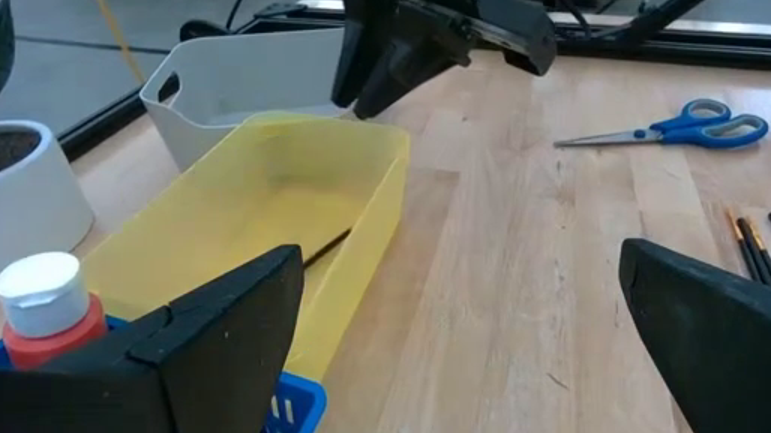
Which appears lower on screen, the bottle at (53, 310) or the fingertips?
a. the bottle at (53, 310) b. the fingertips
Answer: a.
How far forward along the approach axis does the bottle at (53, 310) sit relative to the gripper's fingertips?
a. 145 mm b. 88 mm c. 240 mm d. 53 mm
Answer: d.
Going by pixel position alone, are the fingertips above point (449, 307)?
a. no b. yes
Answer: b.
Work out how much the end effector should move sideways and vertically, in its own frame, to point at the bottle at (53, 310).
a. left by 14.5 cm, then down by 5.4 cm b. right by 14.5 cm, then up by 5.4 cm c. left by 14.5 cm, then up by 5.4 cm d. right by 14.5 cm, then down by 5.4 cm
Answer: a.
